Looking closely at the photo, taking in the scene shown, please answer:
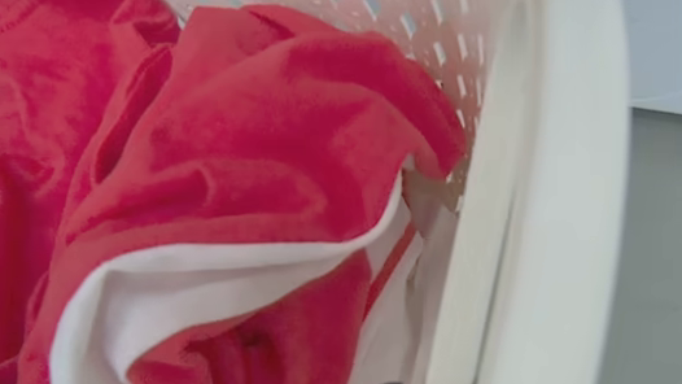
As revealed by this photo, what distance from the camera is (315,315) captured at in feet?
0.48

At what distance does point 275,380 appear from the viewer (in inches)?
5.75

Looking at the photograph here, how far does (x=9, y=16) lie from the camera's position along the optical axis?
0.21m

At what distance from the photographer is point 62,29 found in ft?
0.67

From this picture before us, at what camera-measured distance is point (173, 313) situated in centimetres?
13.4

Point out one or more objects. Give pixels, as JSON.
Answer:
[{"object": "handle", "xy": [530, 278]}]

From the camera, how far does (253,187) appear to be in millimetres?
139
